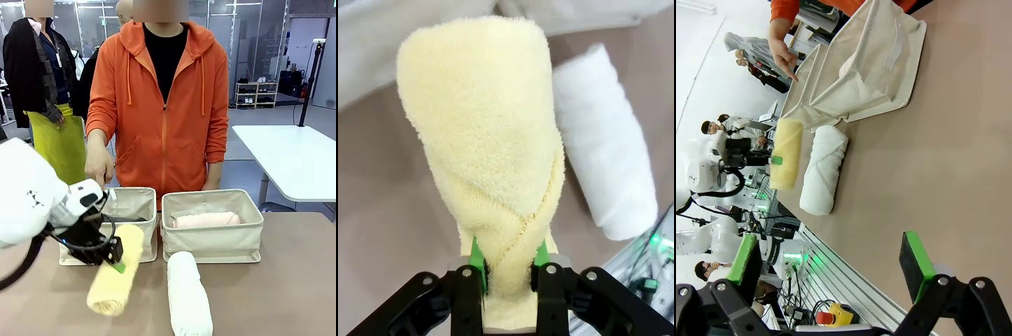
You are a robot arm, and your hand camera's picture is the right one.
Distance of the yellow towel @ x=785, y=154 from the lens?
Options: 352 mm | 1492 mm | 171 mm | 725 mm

725 mm

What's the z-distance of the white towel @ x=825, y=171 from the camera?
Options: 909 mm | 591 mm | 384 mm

591 mm

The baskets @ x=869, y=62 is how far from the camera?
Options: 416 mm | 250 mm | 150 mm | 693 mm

416 mm

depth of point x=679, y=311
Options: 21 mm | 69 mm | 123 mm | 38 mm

69 mm

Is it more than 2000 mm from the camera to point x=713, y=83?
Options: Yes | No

Yes

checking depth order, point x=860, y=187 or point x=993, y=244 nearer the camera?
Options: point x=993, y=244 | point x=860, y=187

point x=993, y=244

